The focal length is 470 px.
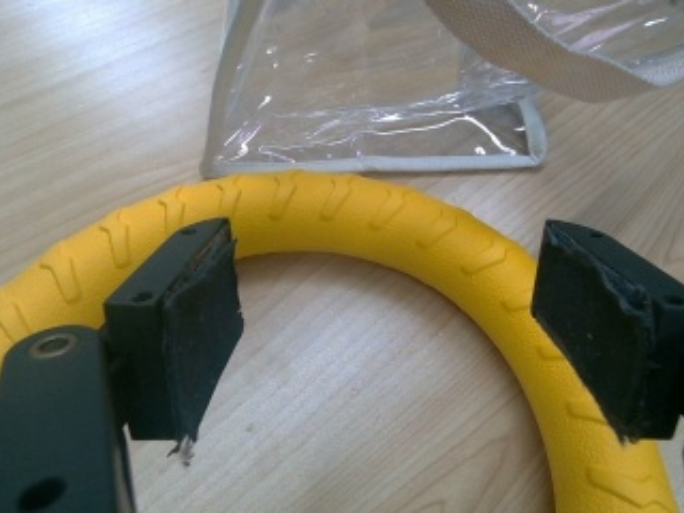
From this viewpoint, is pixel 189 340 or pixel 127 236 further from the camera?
pixel 127 236

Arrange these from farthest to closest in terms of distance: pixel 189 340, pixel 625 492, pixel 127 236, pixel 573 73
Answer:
pixel 127 236 > pixel 573 73 > pixel 625 492 > pixel 189 340

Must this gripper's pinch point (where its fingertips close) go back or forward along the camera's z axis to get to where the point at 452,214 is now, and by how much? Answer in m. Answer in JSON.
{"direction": "forward", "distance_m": 0.109}

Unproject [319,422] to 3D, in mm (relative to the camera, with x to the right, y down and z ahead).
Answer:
(-10, 73, 205)

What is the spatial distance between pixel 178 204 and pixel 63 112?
144 millimetres

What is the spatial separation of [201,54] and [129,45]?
5.3cm

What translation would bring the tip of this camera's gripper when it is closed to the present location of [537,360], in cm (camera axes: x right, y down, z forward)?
(7.1, 4.7, 7.7)

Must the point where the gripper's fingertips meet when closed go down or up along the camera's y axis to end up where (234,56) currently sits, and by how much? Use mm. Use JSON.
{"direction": "up", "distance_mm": 91}

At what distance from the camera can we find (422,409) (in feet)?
0.68

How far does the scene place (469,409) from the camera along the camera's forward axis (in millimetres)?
208

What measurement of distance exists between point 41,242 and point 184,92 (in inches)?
5.19

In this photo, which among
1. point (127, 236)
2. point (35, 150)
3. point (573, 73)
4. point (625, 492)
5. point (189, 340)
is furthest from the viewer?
point (35, 150)

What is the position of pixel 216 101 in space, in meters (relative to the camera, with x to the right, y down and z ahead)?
(-0.064, -0.080, 0.242)

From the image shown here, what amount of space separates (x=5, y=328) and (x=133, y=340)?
15.0cm

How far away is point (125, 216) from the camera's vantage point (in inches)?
8.54

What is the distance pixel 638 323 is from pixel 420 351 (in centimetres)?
15.5

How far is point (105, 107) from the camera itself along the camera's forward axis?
0.30 m

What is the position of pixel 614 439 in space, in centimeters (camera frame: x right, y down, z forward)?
(9.8, 6.5, 16.2)

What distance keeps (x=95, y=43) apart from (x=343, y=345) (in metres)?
0.29

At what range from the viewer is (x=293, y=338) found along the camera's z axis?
0.22 metres

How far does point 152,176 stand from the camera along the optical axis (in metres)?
0.28

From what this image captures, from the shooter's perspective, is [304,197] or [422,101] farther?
[422,101]

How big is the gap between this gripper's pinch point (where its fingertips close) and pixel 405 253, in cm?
11.4

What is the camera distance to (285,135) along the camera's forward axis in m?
0.29

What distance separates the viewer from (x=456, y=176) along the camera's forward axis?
0.28 meters

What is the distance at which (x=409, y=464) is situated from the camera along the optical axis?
0.20m

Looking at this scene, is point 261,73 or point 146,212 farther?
point 261,73
